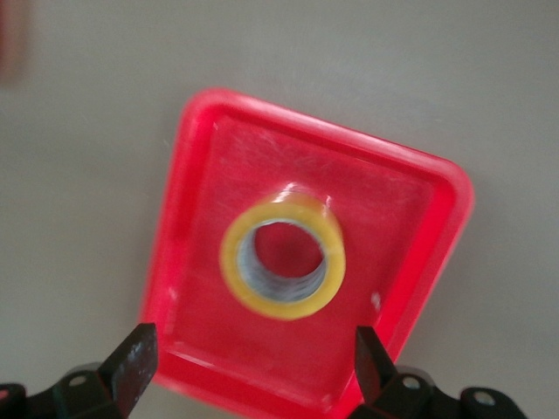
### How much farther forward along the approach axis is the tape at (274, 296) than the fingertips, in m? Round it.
roughly 0.16 m

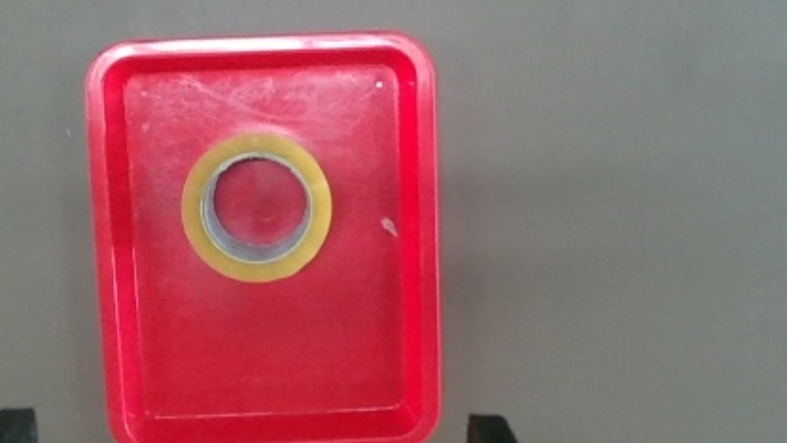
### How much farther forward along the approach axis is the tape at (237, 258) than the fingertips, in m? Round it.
roughly 0.38 m

